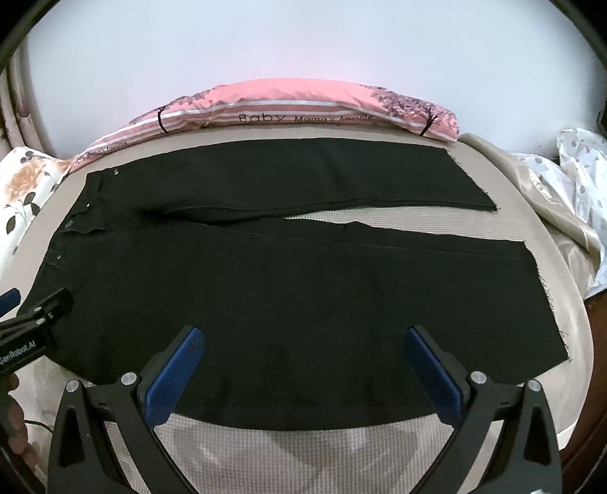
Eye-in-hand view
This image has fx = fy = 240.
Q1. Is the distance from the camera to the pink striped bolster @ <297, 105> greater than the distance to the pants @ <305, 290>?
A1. yes

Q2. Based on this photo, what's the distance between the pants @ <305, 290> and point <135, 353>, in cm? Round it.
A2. 17 centimetres

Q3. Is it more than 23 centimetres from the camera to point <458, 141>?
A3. yes

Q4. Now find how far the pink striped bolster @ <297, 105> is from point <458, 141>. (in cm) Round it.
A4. 41 centimetres

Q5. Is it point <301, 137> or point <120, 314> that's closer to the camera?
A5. point <120, 314>

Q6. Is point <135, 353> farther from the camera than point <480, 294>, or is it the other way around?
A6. point <480, 294>

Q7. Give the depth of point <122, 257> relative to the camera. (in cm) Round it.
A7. 22 centimetres

